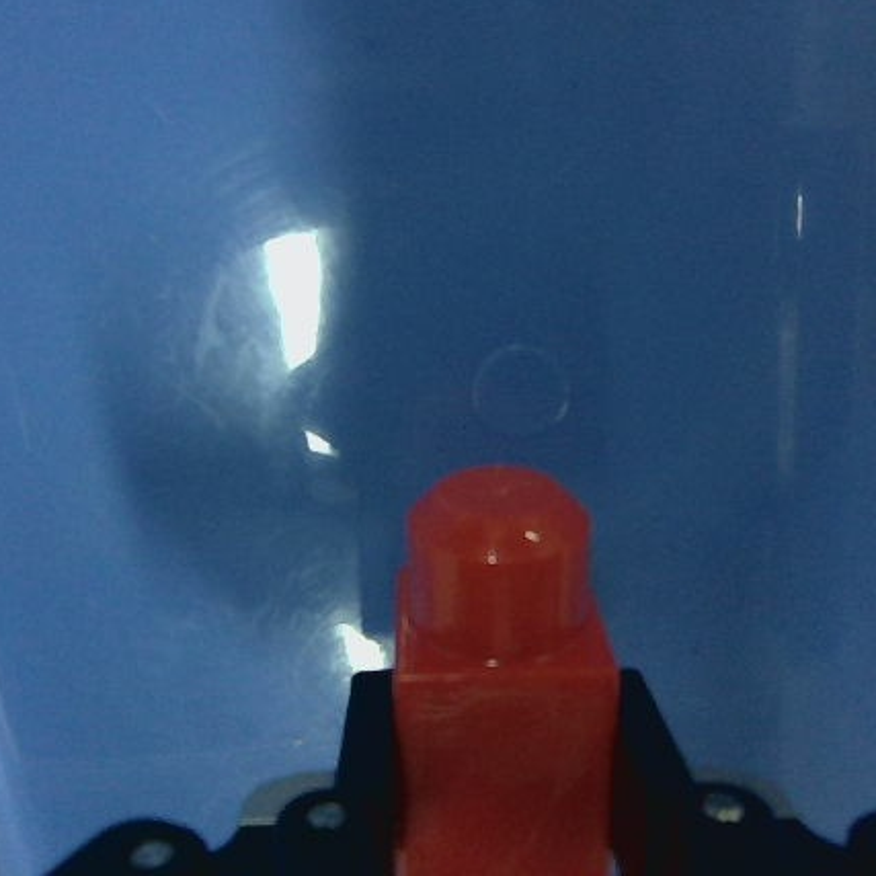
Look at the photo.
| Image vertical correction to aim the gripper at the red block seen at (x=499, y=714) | up |
